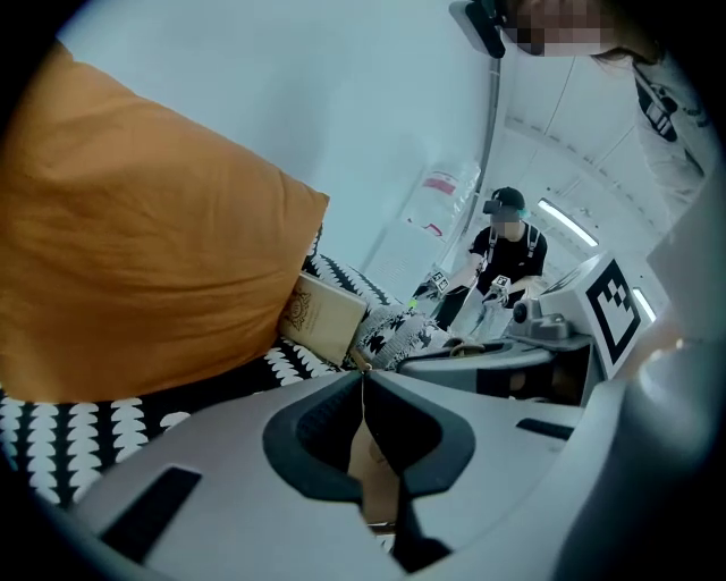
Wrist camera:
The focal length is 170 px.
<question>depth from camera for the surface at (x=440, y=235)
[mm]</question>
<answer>About 814 mm.</answer>
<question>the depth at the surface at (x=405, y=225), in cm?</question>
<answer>About 81.0 cm.</answer>
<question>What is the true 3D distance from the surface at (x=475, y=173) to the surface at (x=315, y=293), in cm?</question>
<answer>About 98.0 cm.</answer>
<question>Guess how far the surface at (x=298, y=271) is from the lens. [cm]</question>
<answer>About 33.4 cm.</answer>
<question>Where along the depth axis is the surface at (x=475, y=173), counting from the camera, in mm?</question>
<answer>About 685 mm.</answer>
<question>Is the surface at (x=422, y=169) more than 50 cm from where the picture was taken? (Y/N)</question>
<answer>Y.</answer>
